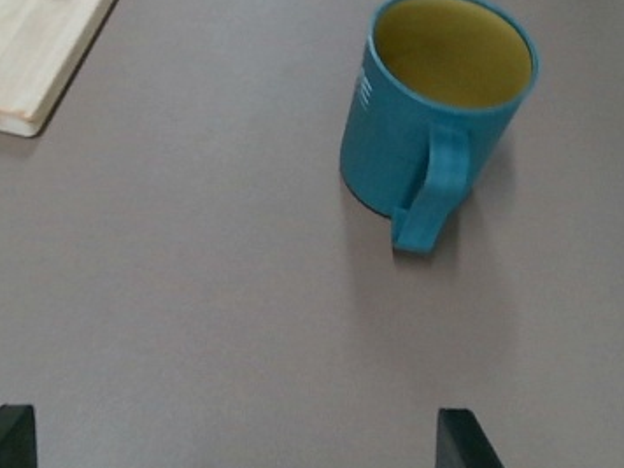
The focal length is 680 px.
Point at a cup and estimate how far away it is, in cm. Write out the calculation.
Pixel: (449, 65)
Endpoints: (363, 203), (484, 0)
Span in the image = √((484 - 363)² + (203 - 0)²) = 236 px
Actual span ≈ 12.1 cm
Depth = focal length · actual span / span in the image = 680 · 12.1 / 236 = 34.9 cm
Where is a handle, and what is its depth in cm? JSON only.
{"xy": [419, 223], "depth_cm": 32.2}
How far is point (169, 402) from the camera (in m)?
0.297
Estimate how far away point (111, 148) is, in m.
0.376
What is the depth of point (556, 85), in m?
0.448
